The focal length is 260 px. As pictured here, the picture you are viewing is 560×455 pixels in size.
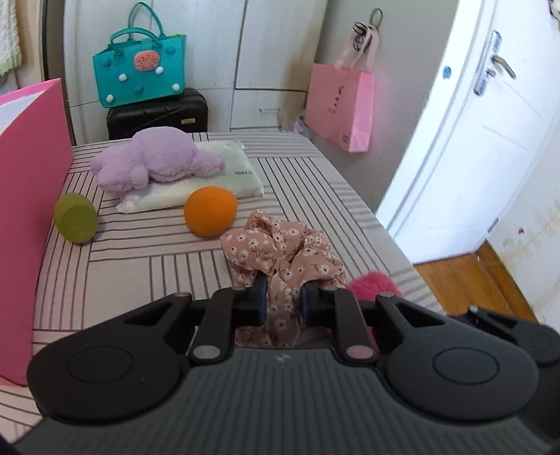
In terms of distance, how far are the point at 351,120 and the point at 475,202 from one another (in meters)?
0.685

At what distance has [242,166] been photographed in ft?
0.864

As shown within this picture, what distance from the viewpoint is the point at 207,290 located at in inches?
6.89

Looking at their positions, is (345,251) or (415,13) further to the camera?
(415,13)

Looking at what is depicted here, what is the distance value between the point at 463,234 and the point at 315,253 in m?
1.283

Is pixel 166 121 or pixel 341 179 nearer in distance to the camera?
pixel 341 179

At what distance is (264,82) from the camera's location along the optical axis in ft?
3.273

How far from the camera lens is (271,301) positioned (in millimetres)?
125

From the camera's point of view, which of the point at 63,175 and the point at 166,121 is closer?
the point at 63,175

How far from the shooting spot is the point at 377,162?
755mm

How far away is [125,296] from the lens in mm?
154

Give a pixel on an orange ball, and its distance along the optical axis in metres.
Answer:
(211, 212), 0.192 metres

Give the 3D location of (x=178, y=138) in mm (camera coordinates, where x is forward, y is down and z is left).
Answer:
(225, -74, 97)

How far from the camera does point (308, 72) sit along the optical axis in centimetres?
103.1

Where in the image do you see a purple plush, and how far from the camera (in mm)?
[158,158], 203 mm

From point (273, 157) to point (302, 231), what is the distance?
0.615 ft

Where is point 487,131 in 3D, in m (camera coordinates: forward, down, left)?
(0.636, -0.283, -0.686)

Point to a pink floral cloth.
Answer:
[280, 252]

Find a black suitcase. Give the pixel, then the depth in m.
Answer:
(158, 114), 0.709 m

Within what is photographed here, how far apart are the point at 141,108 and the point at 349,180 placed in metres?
0.744

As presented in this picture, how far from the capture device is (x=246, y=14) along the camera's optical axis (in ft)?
2.486

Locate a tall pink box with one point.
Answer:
(28, 196)

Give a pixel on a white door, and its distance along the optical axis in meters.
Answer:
[490, 140], 0.666 meters
